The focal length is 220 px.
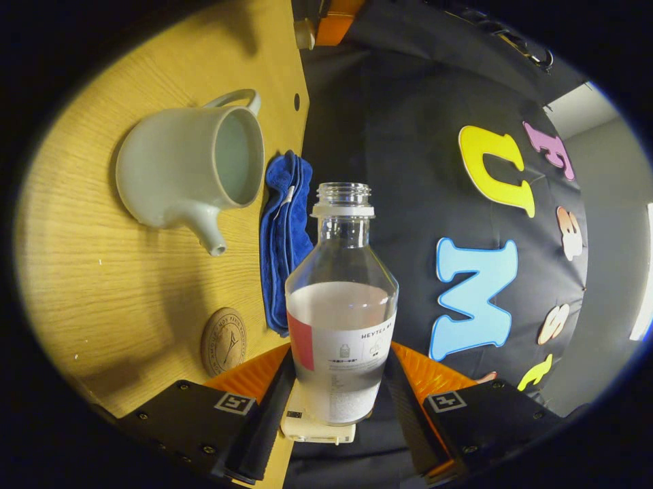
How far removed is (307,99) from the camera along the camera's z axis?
1.970 ft

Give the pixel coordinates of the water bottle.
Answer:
(341, 305)

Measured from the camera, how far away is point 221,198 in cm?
10.2

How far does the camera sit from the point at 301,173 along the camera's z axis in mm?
394

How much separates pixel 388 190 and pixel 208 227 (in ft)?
1.634

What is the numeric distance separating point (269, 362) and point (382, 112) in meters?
0.739

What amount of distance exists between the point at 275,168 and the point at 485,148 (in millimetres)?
655

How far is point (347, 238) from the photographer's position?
9.7 centimetres

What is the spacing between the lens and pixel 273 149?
14.37 inches

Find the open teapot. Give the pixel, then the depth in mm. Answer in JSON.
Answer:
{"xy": [191, 166], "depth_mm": 89}

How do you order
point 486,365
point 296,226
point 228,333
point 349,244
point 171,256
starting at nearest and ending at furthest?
point 349,244 < point 171,256 < point 228,333 < point 296,226 < point 486,365

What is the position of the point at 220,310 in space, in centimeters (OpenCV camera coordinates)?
(-11.3, 7.8, 20.3)

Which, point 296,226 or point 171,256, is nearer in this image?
point 171,256

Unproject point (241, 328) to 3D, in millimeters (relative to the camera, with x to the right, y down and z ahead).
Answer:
(-102, 112, 230)

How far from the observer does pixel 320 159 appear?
1.818ft

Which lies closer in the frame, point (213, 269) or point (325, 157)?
point (213, 269)

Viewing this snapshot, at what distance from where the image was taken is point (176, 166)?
3.47 inches

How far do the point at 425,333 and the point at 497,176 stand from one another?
57.7 cm

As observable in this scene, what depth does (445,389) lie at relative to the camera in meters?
0.065
